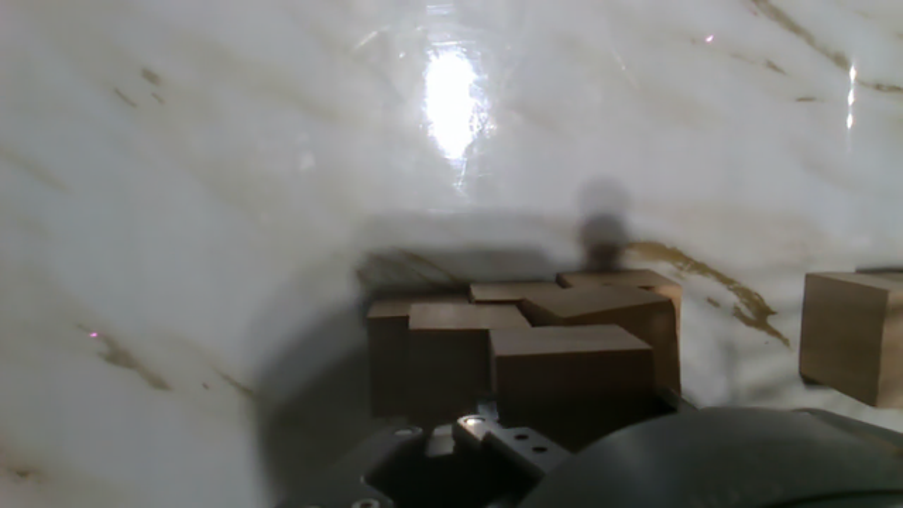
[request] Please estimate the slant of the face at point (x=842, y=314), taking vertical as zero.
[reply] about 1 deg
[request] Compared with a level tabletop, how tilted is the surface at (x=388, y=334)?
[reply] about 13 deg
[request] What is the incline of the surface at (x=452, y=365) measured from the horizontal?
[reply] about 4 deg
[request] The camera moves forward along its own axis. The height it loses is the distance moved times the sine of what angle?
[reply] about 83 deg
